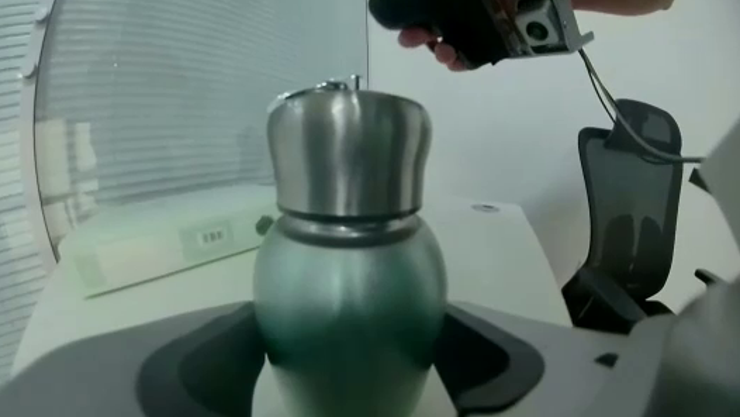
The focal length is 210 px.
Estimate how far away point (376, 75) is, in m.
0.90
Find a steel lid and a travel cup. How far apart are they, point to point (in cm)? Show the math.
Steel lid: at (348, 152), depth ≈ 6.6 cm
Travel cup: at (351, 321), depth ≈ 6.8 cm
Offset across the image ≈ 5.7 cm
Depth offset = 6.8 − 6.6 = 0.2 cm
Distance = √(offset across the image² + depth offset²) = √(5.7² + 0.2²) = 5.7 cm
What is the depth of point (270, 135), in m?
0.08
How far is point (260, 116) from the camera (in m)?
0.53
